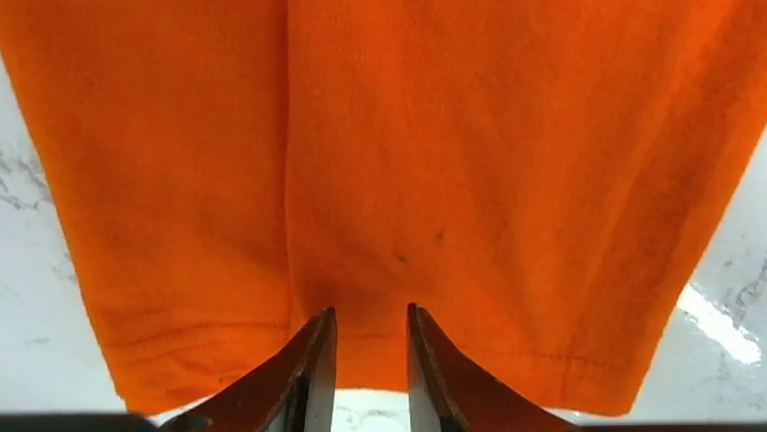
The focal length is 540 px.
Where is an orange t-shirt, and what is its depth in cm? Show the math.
Location: (494, 123)
Edge pixels: (45, 168), (743, 168)
Size in the image = 743 - 45 = 698 px
Actual size: about 18.4 cm
Depth = focal length * actual size / size in the image = 540 * 18.4 / 698 = 14.2 cm
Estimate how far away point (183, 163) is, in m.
0.147
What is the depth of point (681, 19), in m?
0.120
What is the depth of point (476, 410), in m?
0.082
